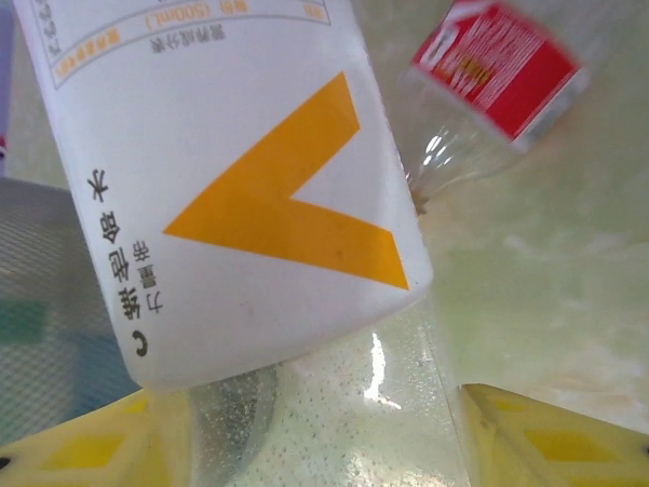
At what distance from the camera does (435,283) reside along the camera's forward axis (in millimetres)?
212

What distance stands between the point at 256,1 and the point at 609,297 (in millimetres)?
175

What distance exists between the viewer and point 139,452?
6.5cm

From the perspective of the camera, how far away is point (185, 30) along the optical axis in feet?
0.200

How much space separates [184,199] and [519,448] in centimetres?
6.2

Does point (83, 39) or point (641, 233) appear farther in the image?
point (641, 233)

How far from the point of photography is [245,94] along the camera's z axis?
0.061 m

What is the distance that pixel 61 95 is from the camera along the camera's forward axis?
6.3 cm

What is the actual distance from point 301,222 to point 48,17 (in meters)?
0.051

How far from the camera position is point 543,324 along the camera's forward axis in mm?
183

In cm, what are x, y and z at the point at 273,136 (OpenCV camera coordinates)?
(-0.8, -1.6, 6.2)

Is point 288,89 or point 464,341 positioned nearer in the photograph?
point 288,89

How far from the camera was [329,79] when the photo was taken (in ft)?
0.218

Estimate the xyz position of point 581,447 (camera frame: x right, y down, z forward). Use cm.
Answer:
(4.3, 3.4, 7.0)

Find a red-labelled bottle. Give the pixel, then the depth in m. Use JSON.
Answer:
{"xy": [495, 63], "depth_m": 0.143}

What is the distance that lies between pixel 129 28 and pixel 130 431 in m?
0.065

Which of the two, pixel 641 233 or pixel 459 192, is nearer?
pixel 641 233

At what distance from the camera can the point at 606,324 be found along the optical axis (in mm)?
170
